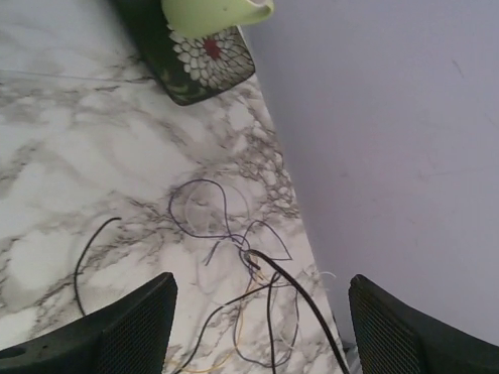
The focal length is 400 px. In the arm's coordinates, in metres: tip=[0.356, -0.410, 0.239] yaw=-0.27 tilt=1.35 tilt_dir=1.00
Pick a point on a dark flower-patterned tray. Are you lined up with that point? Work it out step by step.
Dark flower-patterned tray: at (194, 69)
Spot straight below the gripper: (2, 317)
Gap right in the picture ≈ 0.145 m
Gap up in the picture ≈ 0.308 m
Picture right, in the arm's axes = (cos(yaw), sin(yaw)) = (cos(-0.27), sin(-0.27)) = (0.964, -0.267)
Picture up, in the arm's axes = (-sin(yaw), cos(yaw)) = (0.267, 0.964)
Move = gap right · picture right + gap up · picture up = 0.145 · (0.964, -0.267) + 0.308 · (0.267, 0.964) = (0.222, 0.258) m
New position = tip + move = (0.356, -0.410) + (0.222, 0.258) = (0.578, -0.152) m
Length of the move = √(0.222² + 0.258²) = 0.340 m
Lined up (within 0.02 m)? 0.340 ≥ 0.02, so no
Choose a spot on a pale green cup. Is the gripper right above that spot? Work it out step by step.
Pale green cup: at (197, 12)
Spot straight below the gripper: (2, 317)
Gap right in the picture ≈ 0.105 m
Gap up in the picture ≈ 0.333 m
Picture right, in the arm's axes = (cos(yaw), sin(yaw)) = (cos(-0.27), sin(-0.27)) = (0.964, -0.267)
Picture up, in the arm's axes = (-sin(yaw), cos(yaw)) = (0.267, 0.964)
Move = gap right · picture right + gap up · picture up = 0.105 · (0.964, -0.267) + 0.333 · (0.267, 0.964) = (0.190, 0.293) m
New position = tip + move = (0.356, -0.410) + (0.190, 0.293) = (0.546, -0.117) m
Length of the move = √(0.190² + 0.293²) = 0.349 m
Lined up (within 0.02 m)? 0.349 ≥ 0.02, so no
